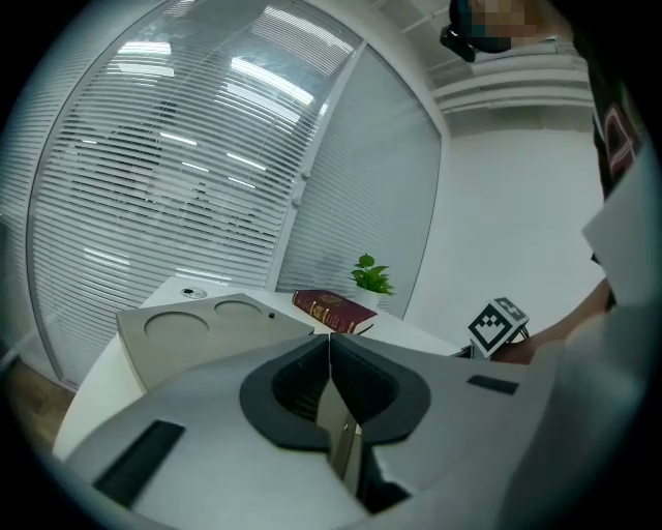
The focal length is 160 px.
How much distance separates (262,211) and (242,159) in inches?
7.04

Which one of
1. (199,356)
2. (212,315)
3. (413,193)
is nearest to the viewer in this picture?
(199,356)

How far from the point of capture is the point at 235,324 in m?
0.19

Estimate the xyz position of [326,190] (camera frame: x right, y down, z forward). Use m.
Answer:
(-0.018, -0.283, 0.587)

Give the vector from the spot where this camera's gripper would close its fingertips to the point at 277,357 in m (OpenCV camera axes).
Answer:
(-0.035, -0.004, -0.039)

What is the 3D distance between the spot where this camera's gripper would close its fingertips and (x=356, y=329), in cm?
27.1

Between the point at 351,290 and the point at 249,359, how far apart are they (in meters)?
0.72

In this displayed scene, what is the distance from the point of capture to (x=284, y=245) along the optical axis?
51.8 cm

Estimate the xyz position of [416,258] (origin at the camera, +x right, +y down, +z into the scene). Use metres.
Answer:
(0.657, -0.030, 1.110)

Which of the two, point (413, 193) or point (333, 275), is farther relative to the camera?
point (413, 193)

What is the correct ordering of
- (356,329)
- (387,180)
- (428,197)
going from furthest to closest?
1. (428,197)
2. (387,180)
3. (356,329)

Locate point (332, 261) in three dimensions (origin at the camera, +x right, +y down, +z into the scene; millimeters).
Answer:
(7, -4, 670)

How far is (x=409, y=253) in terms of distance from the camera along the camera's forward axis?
103.0cm

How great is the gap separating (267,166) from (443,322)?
1455 millimetres

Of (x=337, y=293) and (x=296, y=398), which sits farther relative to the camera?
(x=337, y=293)

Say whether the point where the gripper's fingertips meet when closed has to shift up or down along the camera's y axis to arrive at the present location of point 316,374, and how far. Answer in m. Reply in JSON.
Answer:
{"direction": "down", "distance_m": 0.018}

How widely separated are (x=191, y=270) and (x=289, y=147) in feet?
1.68

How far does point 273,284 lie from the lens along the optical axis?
52.1 centimetres

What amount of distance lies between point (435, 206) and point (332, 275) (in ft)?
3.84

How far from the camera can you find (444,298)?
3.426ft

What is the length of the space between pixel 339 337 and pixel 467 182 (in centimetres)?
168.6

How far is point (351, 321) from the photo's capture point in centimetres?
35.4

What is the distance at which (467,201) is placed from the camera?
39.99 inches

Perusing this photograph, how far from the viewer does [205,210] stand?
1.213ft

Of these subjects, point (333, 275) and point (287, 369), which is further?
point (333, 275)

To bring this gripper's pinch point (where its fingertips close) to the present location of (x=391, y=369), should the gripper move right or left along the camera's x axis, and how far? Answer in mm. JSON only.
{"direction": "right", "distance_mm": 20}

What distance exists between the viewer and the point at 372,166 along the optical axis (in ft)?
2.28
